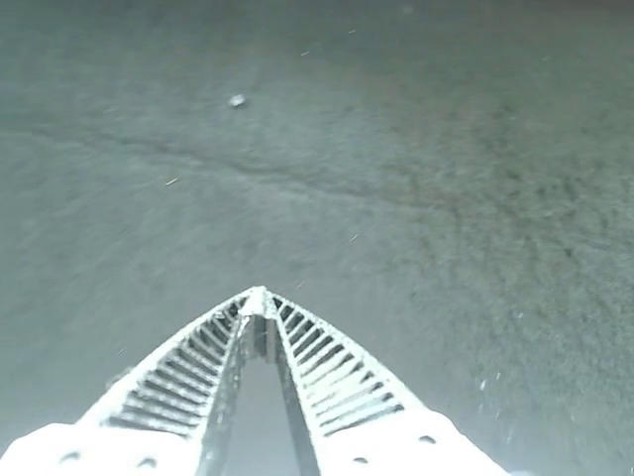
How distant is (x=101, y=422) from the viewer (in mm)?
78

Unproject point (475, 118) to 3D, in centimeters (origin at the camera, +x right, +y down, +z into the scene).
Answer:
(12.2, -8.2, 32.5)

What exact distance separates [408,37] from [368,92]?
0.06 metres

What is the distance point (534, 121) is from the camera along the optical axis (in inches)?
12.41

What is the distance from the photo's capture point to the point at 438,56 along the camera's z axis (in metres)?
0.35

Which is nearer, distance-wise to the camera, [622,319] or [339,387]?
[339,387]

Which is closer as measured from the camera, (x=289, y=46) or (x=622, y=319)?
(x=622, y=319)

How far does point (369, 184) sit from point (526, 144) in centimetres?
10.9

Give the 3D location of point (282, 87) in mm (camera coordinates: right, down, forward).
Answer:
(-19, -121, 378)

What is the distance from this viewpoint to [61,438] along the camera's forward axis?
7.2 centimetres

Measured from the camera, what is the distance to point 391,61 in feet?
1.20

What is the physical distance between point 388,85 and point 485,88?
0.236ft

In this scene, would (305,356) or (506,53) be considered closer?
(305,356)

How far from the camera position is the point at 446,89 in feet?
1.12

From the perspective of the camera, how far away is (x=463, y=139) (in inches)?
12.67

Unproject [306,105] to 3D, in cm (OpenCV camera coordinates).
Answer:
(0.1, -10.3, 36.6)

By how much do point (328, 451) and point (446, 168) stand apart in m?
0.27

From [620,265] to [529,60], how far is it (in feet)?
0.54

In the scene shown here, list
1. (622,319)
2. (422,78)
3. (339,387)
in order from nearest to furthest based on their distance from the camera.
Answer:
(339,387)
(622,319)
(422,78)

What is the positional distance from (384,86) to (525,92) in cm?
10.2

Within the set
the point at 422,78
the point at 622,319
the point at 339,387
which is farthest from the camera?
the point at 422,78

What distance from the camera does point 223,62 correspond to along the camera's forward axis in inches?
15.74

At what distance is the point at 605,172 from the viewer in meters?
0.29
